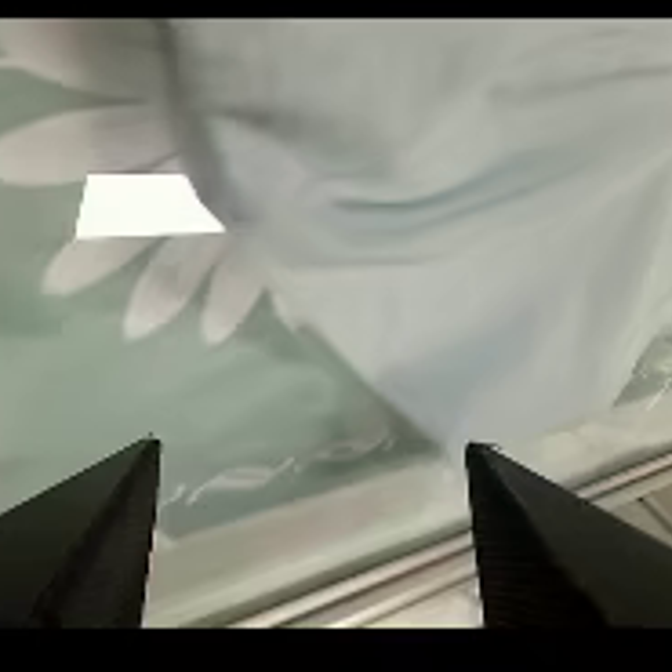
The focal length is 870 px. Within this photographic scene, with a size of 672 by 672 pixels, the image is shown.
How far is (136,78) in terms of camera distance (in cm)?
14.8

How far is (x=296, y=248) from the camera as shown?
0.196 meters

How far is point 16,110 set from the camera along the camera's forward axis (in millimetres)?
139

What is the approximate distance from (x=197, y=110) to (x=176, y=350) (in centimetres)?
5.9

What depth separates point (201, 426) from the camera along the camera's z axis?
0.221 meters

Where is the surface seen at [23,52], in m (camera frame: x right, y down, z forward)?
(-0.048, -0.044, 0.134)

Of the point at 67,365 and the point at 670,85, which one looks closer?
the point at 67,365

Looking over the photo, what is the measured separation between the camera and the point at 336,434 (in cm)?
25.9

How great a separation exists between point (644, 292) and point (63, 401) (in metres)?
0.210

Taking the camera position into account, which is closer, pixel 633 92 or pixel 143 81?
pixel 143 81

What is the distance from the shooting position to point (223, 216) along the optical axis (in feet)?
0.585

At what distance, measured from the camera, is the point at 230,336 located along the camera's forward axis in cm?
20.4

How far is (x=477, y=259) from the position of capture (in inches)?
9.44

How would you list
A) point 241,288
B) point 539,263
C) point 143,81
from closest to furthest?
1. point 143,81
2. point 241,288
3. point 539,263

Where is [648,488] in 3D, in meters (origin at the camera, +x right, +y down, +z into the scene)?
(0.153, 0.075, 0.429)

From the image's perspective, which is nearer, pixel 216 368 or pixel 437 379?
pixel 216 368

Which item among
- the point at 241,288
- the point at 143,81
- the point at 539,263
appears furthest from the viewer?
the point at 539,263

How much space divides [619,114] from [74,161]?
14.9 centimetres

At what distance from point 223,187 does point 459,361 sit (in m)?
0.123

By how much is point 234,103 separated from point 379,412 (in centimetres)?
12.6

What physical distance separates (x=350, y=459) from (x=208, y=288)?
103mm

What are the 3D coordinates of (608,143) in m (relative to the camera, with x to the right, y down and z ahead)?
(0.074, -0.053, 0.239)

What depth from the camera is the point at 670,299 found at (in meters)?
0.325
